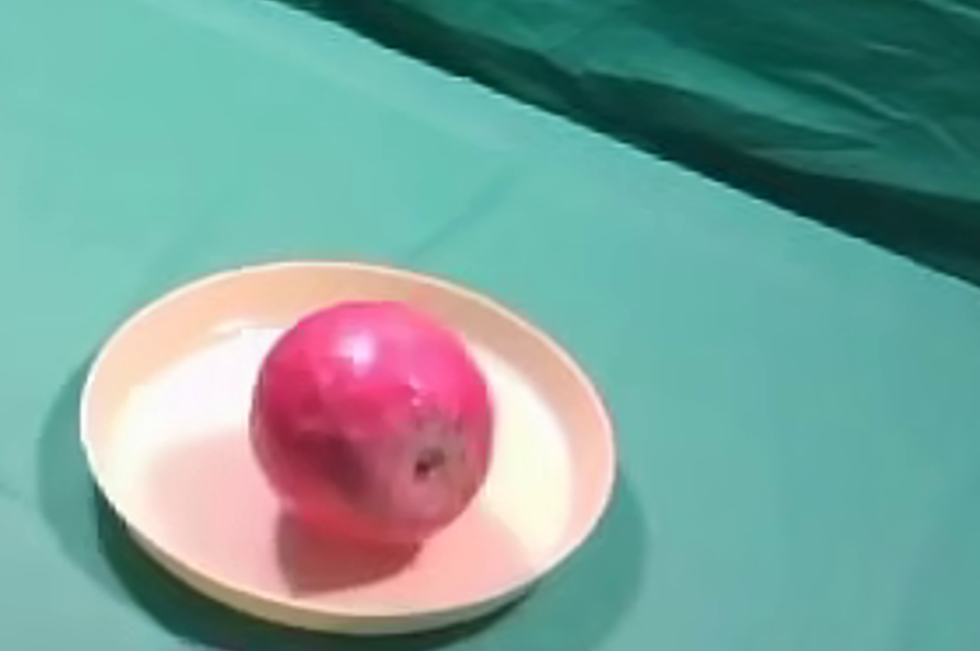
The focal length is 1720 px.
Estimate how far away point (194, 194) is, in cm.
74.8
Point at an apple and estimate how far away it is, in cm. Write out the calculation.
Position in the image: (372, 425)
Opposite edges: (311, 316), (437, 531)
Size in the image = sqrt((437 - 311)^2 + (531 - 316)^2) = 249 px
Actual size ≈ 8.0 cm
Depth = focal length * actual size / size in the image = 1720 * 8.0 / 249 = 55.3 cm
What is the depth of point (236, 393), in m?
0.633
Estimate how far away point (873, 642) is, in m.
0.560
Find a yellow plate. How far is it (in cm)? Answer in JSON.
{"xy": [166, 470], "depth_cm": 59.9}
